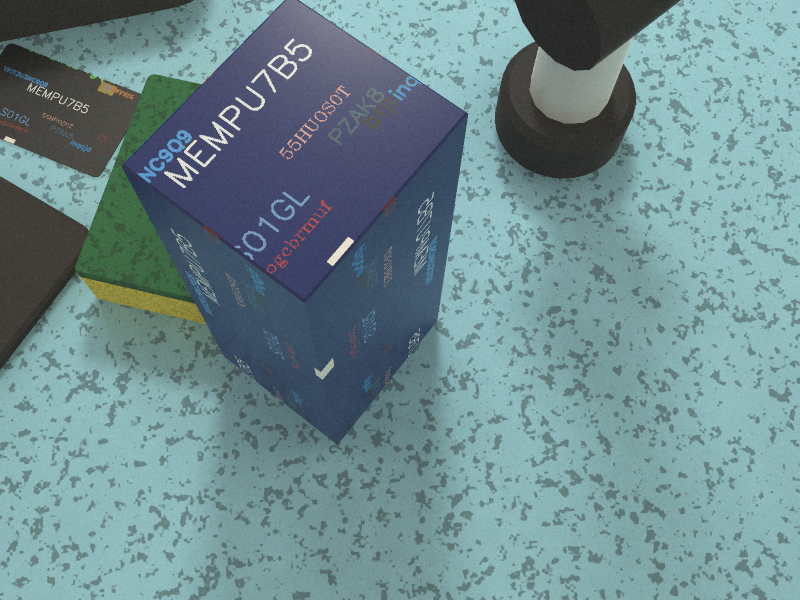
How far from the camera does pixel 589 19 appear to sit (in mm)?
389

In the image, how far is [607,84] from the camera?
18.09 inches

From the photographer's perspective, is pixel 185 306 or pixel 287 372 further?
pixel 185 306

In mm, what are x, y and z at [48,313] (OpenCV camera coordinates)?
(-174, 7, 485)

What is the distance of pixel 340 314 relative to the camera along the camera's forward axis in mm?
319

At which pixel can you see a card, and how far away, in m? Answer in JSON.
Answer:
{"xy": [62, 110], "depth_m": 0.524}

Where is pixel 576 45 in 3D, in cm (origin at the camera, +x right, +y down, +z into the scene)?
(7.4, -10.6, 40.8)

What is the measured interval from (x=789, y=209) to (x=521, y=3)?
19.2cm

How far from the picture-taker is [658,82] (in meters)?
0.535

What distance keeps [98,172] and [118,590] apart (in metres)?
0.212

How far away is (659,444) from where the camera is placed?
18.35 inches

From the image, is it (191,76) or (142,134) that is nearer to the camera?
(142,134)

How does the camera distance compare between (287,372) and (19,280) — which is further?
(19,280)

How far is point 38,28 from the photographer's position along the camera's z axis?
0.536 m

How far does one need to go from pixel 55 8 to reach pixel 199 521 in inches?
11.22

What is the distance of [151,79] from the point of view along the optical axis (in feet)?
1.607

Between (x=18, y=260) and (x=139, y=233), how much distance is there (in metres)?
0.072

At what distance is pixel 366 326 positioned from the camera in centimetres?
36.2
